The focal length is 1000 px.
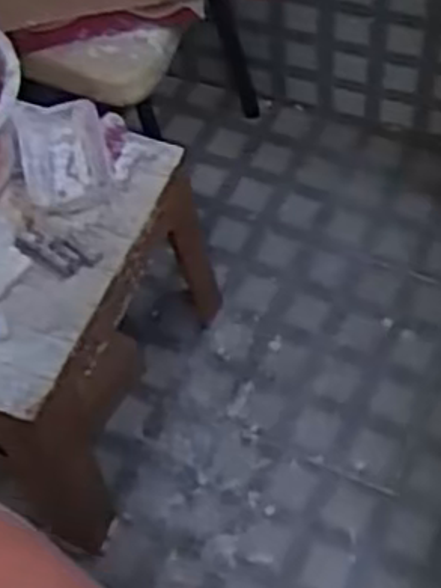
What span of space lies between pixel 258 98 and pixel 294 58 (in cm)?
14.2

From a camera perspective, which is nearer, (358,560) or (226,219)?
(358,560)

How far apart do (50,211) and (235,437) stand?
20.77 inches

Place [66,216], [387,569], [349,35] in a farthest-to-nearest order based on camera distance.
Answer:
1. [349,35]
2. [387,569]
3. [66,216]

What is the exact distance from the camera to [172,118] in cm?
198.6

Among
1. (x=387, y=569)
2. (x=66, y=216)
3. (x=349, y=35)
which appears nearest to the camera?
(x=66, y=216)

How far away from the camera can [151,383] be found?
1.703 metres

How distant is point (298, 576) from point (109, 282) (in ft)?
1.865

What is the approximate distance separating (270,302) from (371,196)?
30.3 centimetres

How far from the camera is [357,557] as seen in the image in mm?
1561

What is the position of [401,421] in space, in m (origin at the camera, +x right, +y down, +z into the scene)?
(0.302, 0.211, 1.690)

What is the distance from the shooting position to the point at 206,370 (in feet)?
5.634

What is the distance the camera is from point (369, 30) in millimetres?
1771

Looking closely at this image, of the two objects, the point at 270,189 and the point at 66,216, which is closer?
the point at 66,216

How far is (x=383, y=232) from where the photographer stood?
1849 mm

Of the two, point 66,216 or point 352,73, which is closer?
point 66,216

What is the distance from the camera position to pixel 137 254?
1.364m

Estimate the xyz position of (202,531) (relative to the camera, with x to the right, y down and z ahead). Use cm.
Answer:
(-2.6, 36.3, 159.7)

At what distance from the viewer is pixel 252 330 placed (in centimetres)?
175.4

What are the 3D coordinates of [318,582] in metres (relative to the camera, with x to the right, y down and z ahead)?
(0.148, 0.430, 1.554)

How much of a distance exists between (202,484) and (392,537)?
1.001 feet

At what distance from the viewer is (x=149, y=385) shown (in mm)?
1701

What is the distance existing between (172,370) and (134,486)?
0.198m
